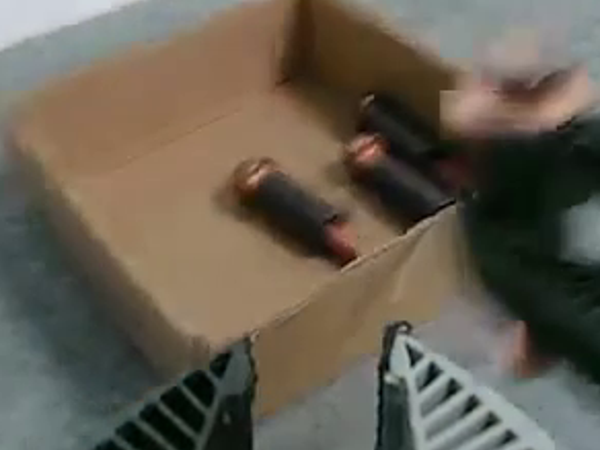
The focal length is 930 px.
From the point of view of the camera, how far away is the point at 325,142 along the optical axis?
1.349 feet

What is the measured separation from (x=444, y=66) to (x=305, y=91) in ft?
0.325

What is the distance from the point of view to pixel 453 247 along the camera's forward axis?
31.0 centimetres

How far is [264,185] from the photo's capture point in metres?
0.364

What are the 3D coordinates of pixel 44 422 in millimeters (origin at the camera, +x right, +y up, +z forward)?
(-86, -67, 315)

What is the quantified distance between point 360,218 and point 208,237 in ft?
0.203

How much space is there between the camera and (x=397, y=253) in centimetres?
29.0

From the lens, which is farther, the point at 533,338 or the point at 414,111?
the point at 414,111

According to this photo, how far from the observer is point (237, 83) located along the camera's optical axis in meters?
0.423

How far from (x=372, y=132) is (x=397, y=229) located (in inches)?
1.83

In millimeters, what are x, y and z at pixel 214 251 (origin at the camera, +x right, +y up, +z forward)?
(-34, -11, 367)

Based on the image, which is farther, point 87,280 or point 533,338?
point 87,280

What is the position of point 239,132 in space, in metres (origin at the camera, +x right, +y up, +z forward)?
(-0.028, 0.042, 0.421)

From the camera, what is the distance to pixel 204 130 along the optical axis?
42.3 centimetres

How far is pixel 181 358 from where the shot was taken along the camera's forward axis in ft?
0.918

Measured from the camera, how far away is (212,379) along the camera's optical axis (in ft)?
0.393

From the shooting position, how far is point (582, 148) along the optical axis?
0.522 feet

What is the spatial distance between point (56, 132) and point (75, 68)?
11.1 cm

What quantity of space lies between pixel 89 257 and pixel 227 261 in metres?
0.055

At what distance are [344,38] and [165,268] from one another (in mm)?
130
